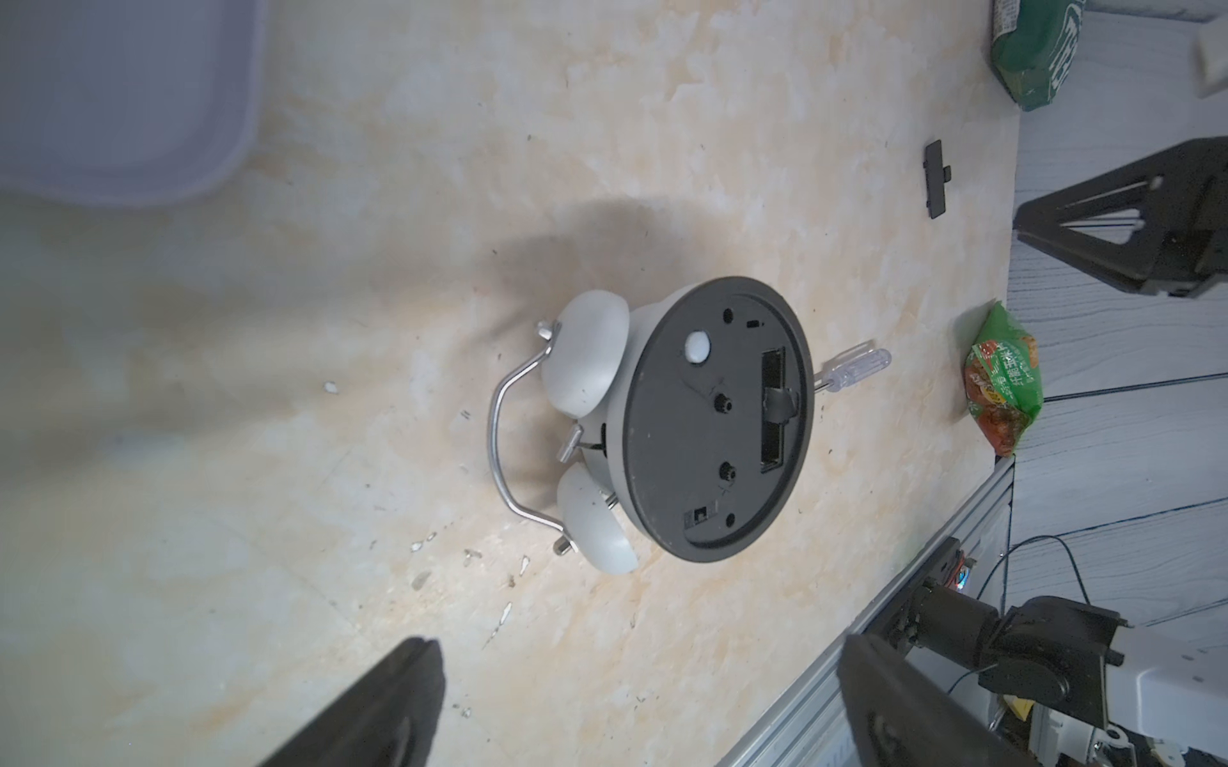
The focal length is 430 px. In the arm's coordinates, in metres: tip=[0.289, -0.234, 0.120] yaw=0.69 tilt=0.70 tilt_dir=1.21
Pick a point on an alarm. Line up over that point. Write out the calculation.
Alarm: pixel (718, 426)
Where the gripper would land: (478, 502)
Offset right in the picture ~ 0.085 m
Offset up in the picture ~ 0.029 m
Picture right, in the arm's axes = (cos(yaw), sin(yaw)) = (cos(0.69), sin(0.69)) = (0.771, 0.637)
Picture up, in the arm's axes = (-sin(yaw), cos(yaw)) = (-0.637, 0.771)
Move = offset right * picture right + offset up * picture up = 0.085 * (0.771, 0.637) + 0.029 * (-0.637, 0.771) = (0.047, 0.077) m
New position = tip + move = (0.289, -0.234) + (0.047, 0.077) = (0.336, -0.157) m
Length of the move = sqrt(0.047**2 + 0.077**2) = 0.090 m
Already lined up (within 0.02 m)? 0.090 >= 0.02, so no
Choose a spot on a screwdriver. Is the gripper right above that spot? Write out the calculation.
Screwdriver: pixel (856, 365)
Where the gripper would land: (478, 502)
Offset right in the picture ~ 0.274 m
Offset up in the picture ~ 0.043 m
Picture right, in the arm's axes = (cos(yaw), sin(yaw)) = (cos(0.69), sin(0.69)) = (0.771, 0.637)
Picture up, in the arm's axes = (-sin(yaw), cos(yaw)) = (-0.637, 0.771)
Move = offset right * picture right + offset up * picture up = 0.274 * (0.771, 0.637) + 0.043 * (-0.637, 0.771) = (0.184, 0.208) m
New position = tip + move = (0.289, -0.234) + (0.184, 0.208) = (0.473, -0.026) m
Length of the move = sqrt(0.184**2 + 0.208**2) = 0.278 m
Lined up (within 0.02 m)? 0.278 >= 0.02, so no
